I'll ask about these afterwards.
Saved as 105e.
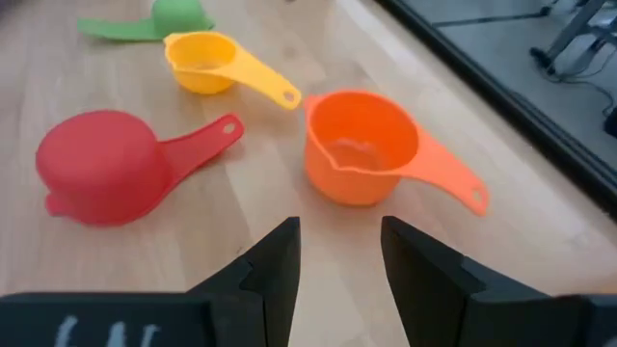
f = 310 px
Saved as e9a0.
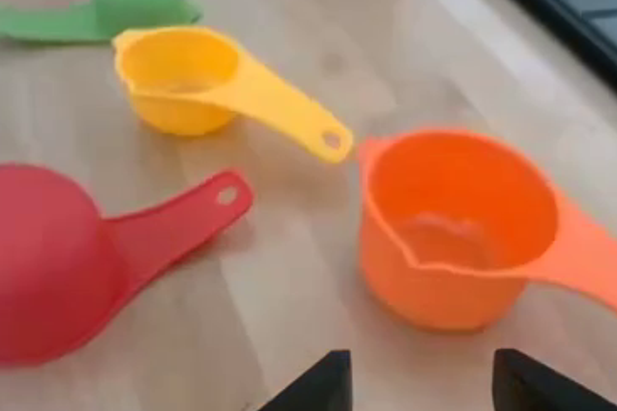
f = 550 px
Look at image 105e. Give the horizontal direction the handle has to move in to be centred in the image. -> Left
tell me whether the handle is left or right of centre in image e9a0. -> Right
